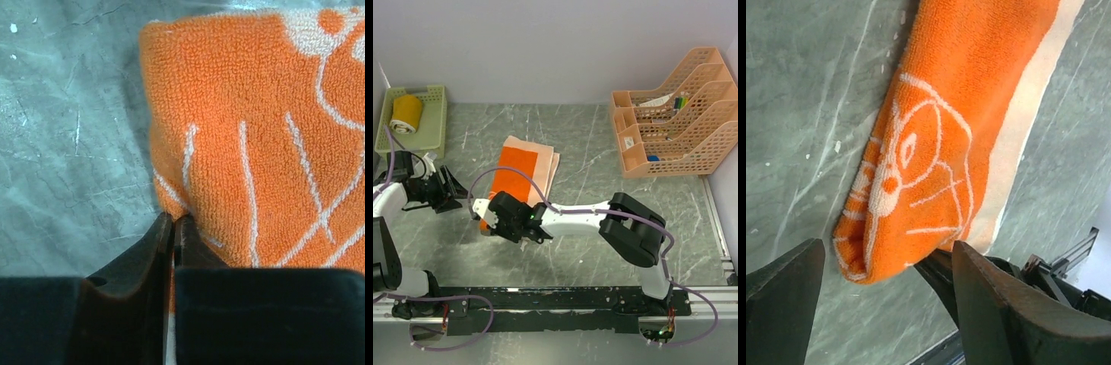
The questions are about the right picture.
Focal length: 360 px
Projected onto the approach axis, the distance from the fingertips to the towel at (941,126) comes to 10 centimeters.
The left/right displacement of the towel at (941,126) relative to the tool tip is 3 centimeters right.
